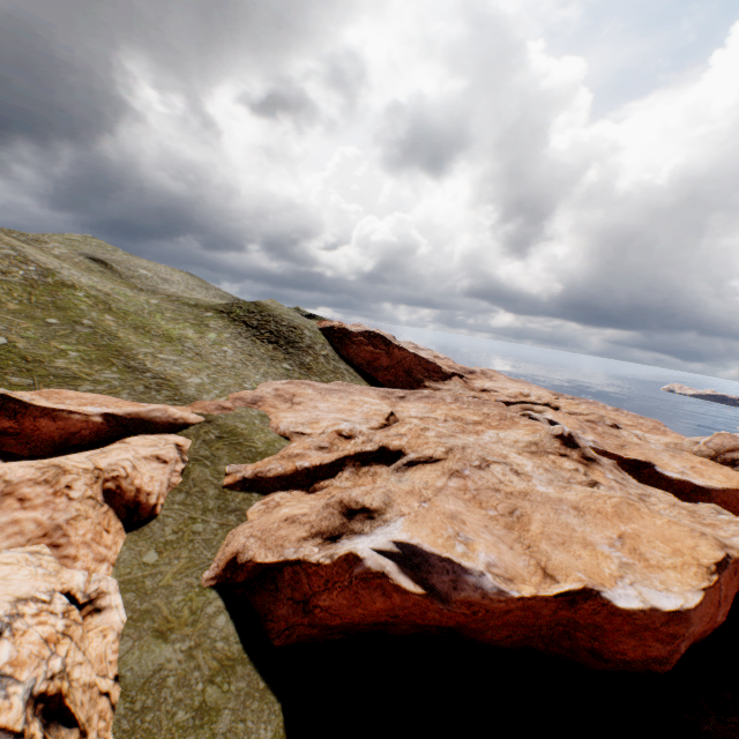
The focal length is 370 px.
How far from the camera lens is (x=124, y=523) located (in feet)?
63.2

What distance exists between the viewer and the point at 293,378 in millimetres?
46500

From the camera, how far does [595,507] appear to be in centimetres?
2459

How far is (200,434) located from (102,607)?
13.1 meters

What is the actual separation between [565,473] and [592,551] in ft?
36.5

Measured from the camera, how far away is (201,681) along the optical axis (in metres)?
14.4

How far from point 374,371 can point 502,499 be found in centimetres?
3885

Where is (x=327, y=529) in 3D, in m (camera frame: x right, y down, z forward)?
(-2.15, 8.15, 18.83)

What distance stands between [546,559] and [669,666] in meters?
9.55

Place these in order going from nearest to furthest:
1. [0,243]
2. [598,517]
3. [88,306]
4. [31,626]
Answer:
[31,626]
[598,517]
[88,306]
[0,243]

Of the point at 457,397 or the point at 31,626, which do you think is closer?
the point at 31,626

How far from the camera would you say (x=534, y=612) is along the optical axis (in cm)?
1784

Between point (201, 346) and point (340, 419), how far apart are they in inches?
785

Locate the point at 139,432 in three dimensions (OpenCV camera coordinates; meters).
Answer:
(-15.52, 4.24, 24.89)

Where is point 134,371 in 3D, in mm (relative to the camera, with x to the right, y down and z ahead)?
(-20300, 150, 31922)

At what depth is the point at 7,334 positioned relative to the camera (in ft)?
95.2

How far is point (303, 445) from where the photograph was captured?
2888 cm

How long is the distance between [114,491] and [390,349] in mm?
47922

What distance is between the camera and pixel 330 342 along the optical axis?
62.4 metres

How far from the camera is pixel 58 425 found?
846 inches

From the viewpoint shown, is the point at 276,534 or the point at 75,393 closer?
the point at 276,534

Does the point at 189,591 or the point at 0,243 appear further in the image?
the point at 0,243

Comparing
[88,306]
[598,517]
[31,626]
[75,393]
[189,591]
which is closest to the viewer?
[31,626]
